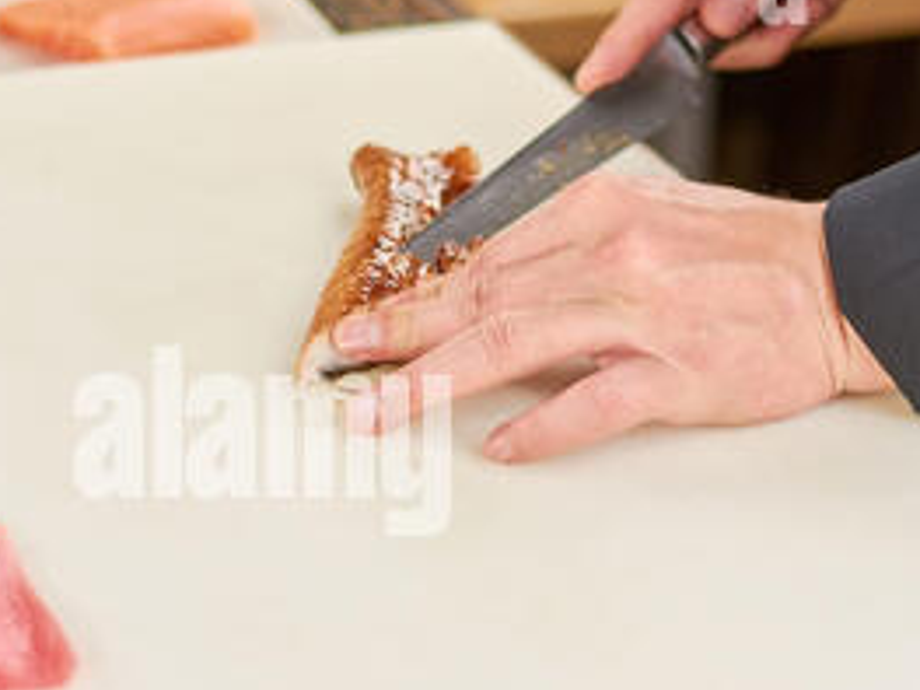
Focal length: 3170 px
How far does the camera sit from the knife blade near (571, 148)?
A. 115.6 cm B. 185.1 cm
A. 115.6 cm
